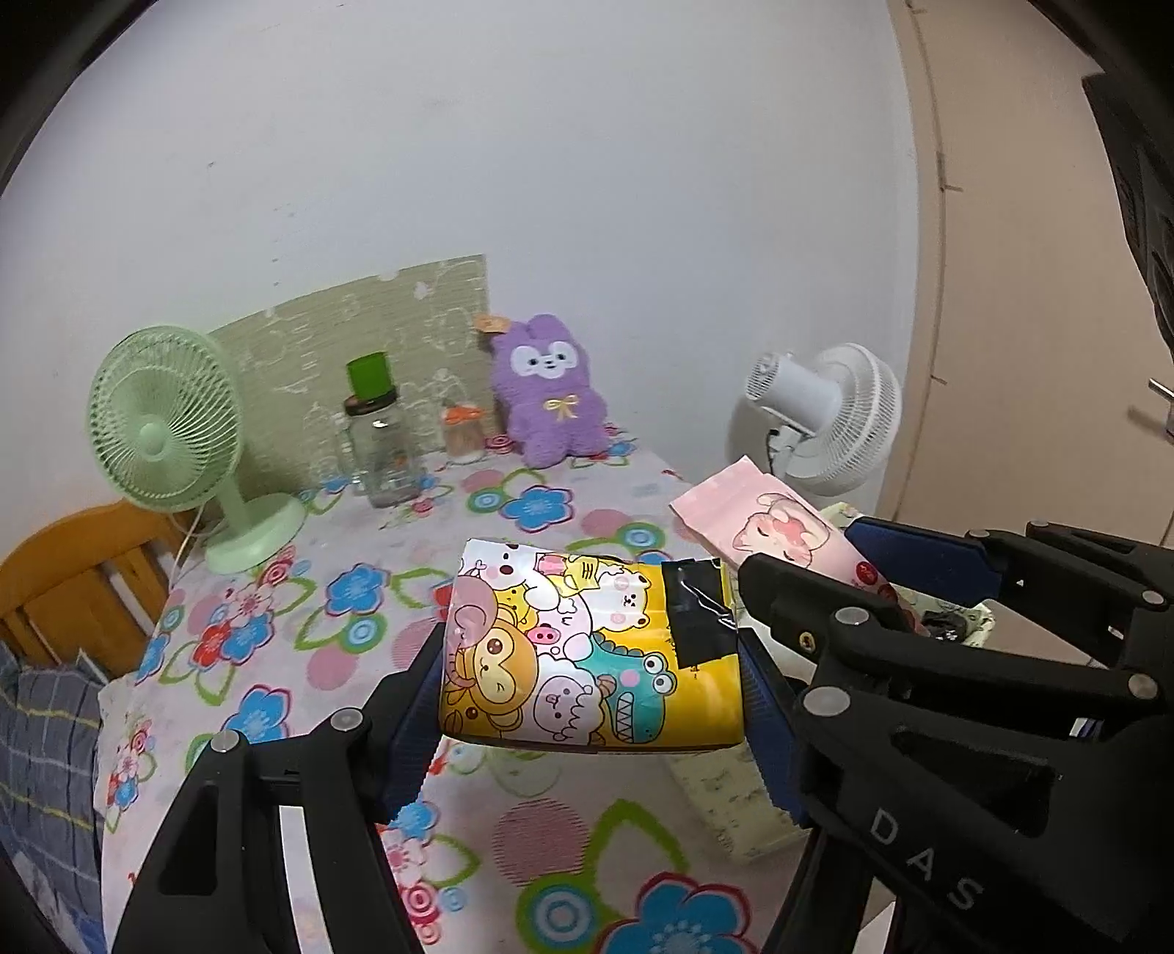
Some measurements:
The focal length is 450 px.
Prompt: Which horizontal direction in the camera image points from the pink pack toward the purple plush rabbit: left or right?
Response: left

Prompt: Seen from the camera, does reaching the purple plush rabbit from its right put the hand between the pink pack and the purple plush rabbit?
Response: yes

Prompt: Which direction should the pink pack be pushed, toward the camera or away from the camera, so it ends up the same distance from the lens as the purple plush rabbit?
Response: away from the camera

